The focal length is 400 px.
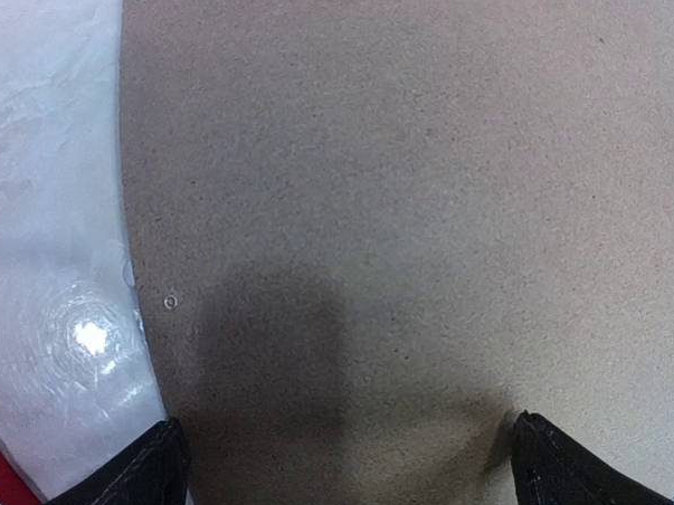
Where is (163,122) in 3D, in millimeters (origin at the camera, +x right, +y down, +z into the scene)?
(-57, -43, 117)

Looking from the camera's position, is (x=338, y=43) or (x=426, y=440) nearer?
(x=426, y=440)

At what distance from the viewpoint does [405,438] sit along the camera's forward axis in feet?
0.320

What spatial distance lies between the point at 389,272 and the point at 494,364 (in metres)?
0.040

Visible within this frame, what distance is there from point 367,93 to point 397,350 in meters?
0.077

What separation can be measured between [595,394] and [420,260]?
0.233 ft

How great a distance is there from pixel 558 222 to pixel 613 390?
0.057 meters

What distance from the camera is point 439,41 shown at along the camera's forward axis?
118 mm

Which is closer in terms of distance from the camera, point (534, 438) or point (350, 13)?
point (534, 438)

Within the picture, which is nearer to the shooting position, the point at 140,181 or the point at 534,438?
the point at 534,438

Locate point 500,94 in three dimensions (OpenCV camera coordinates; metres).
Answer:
(0.053, -0.052, 0.114)

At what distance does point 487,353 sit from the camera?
0.102 meters

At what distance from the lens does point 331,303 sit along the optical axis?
4.12 inches

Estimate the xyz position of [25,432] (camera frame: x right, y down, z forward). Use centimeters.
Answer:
(-9.1, 5.3, 8.1)

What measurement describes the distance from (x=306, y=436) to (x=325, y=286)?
1.61 inches

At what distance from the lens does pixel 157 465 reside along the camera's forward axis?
0.078 m

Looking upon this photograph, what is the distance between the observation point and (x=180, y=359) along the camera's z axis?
102mm

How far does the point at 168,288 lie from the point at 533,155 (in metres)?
0.117

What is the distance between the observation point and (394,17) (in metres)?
0.120

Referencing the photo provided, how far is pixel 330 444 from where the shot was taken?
9.6 centimetres

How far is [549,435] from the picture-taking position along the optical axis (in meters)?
0.076
